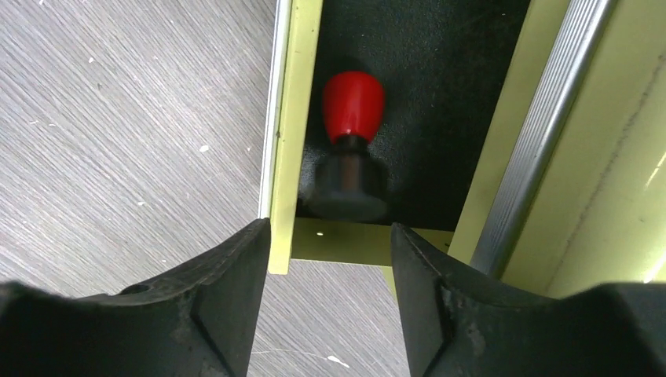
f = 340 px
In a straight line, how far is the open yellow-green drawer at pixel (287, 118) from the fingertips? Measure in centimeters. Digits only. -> 5
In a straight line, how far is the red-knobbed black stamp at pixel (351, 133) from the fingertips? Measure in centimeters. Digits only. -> 6
